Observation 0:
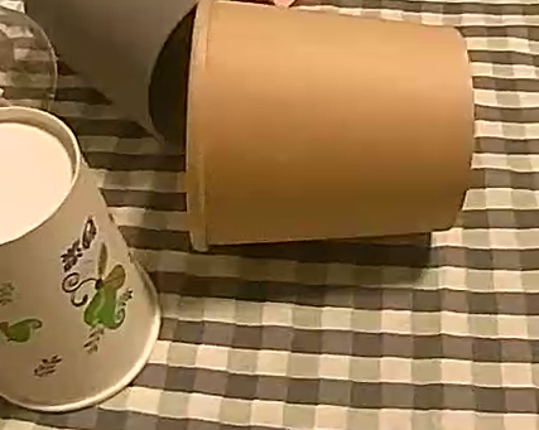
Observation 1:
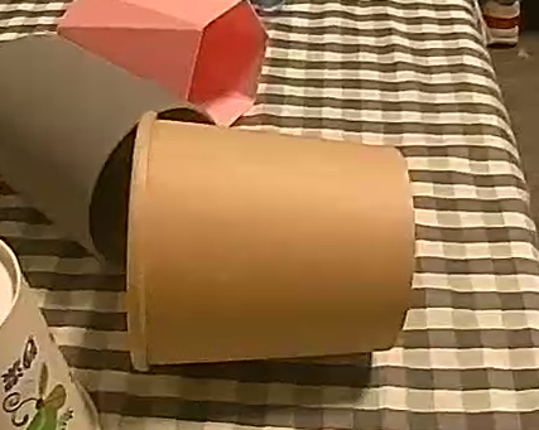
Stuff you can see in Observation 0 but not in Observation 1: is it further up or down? down
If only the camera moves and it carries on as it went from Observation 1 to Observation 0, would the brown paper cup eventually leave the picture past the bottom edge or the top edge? the top edge
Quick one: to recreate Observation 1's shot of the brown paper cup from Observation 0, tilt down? no
